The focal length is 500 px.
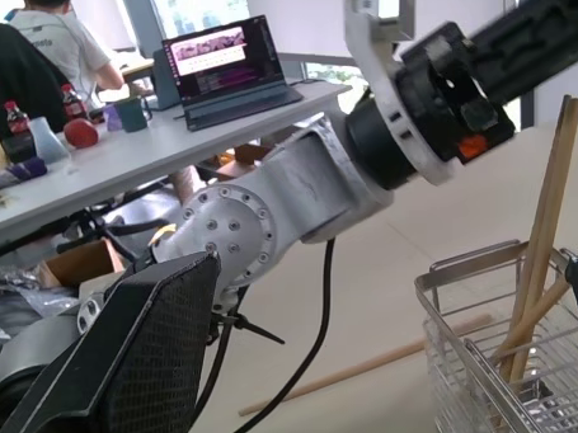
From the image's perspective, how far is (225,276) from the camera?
265 millimetres

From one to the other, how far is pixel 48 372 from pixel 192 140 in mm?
1258

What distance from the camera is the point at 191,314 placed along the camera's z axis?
0.089 meters

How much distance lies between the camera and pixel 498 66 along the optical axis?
0.211 m

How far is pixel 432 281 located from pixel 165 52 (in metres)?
1.381

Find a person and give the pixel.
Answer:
(38, 15)

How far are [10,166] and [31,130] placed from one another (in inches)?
4.67

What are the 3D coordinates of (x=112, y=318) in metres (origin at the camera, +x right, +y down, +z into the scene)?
(-0.024, 0.014, 0.068)

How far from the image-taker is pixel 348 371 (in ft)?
1.369

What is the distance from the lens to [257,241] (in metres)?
0.261

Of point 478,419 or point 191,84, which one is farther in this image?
point 191,84

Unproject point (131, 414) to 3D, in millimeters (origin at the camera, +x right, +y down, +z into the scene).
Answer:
(-20, 26, 65)

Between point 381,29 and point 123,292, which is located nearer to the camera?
point 123,292

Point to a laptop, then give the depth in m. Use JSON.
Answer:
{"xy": [225, 59], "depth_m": 1.490}

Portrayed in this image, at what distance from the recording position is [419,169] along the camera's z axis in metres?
0.231

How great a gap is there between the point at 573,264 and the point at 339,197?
165 millimetres

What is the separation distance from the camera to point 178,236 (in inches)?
10.87

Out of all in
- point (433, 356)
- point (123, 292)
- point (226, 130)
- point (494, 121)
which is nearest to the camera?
point (123, 292)

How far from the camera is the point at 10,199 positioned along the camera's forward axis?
1170 millimetres
